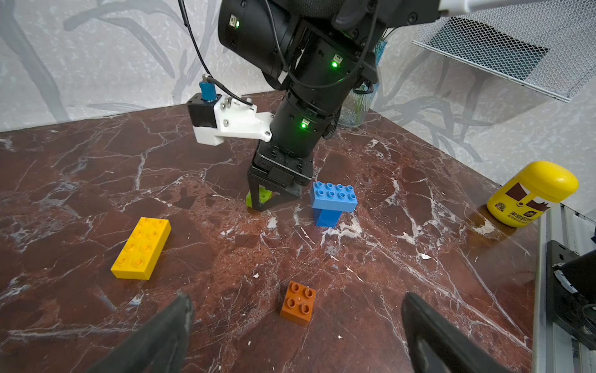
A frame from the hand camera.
Please check if the fingers are aligned to the long blue brick at (334, 196) within 50 mm.
no

Range to the long blue brick at (334, 196) in mm?
296 mm

lateral offset of the small blue brick at (328, 218) from the gripper fingers in mm?
right by 47 mm

